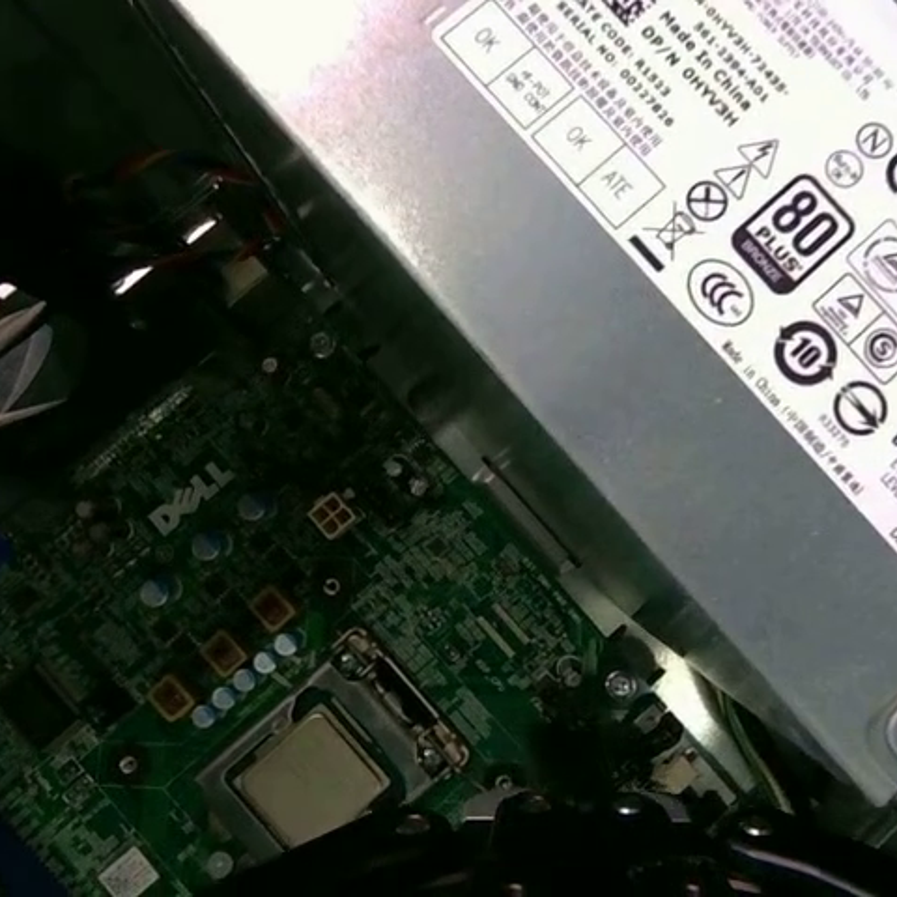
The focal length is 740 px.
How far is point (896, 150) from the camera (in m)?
0.081
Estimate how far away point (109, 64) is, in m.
0.127
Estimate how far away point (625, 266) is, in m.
0.079
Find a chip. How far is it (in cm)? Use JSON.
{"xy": [225, 654], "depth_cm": 20.5}
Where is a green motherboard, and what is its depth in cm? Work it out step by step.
Pixel: (266, 589)
Opposite edges: (29, 843), (465, 478)
Size in the image = sqrt((465 - 29)^2 + (843 - 478)^2) = 569 px
Actual size ≈ 15.9 cm
Depth = focal length * actual size / size in the image = 740 * 15.9 / 569 = 20.7 cm
